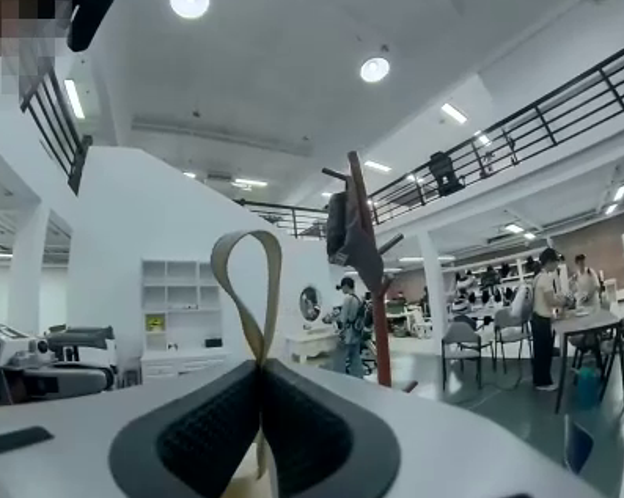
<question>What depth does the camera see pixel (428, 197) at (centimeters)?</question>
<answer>439.9 cm</answer>
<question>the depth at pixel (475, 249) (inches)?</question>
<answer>187.1 in</answer>
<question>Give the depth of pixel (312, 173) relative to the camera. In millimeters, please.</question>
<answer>6170 mm</answer>
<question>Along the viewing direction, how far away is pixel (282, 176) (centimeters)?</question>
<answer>618.6 cm</answer>
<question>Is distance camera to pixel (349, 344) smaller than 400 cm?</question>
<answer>yep</answer>
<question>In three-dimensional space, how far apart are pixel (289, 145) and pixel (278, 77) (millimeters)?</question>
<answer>1789 mm</answer>
